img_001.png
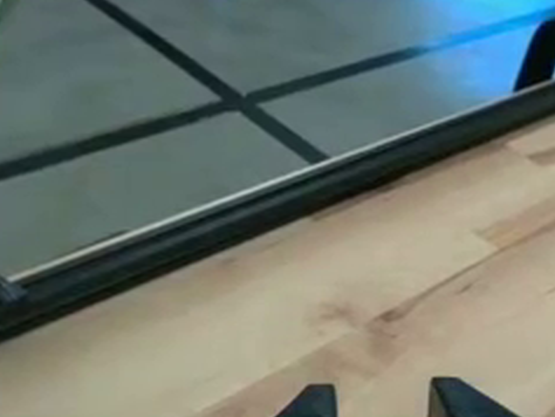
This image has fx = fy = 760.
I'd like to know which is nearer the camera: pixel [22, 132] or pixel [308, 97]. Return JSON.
{"answer": "pixel [22, 132]"}
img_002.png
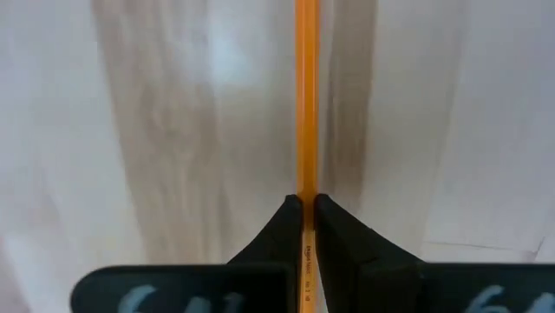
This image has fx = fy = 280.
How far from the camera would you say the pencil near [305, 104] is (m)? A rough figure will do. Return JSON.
{"answer_m": 0.1}
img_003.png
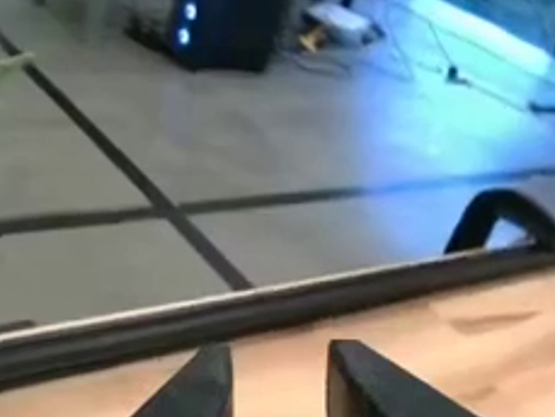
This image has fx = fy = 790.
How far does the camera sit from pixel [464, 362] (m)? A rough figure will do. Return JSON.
{"answer_m": 0.6}
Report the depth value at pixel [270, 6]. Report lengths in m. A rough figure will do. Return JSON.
{"answer_m": 3.7}
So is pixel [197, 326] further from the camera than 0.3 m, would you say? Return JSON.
{"answer": true}
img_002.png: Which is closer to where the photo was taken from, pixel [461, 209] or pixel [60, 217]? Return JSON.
{"answer": "pixel [461, 209]"}
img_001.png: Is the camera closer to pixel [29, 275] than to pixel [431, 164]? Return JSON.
{"answer": true}
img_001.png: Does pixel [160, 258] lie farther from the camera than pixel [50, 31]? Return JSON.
{"answer": false}
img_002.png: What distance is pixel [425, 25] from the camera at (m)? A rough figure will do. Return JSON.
{"answer_m": 0.1}
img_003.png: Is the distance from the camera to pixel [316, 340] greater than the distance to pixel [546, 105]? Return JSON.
{"answer": false}
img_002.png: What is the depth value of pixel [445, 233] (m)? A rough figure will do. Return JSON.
{"answer_m": 0.1}
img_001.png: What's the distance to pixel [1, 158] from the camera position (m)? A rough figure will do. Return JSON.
{"answer_m": 2.0}
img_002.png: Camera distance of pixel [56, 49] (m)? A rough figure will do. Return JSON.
{"answer_m": 0.1}
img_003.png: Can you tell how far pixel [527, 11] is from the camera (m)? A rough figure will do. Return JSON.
{"answer_m": 5.1}
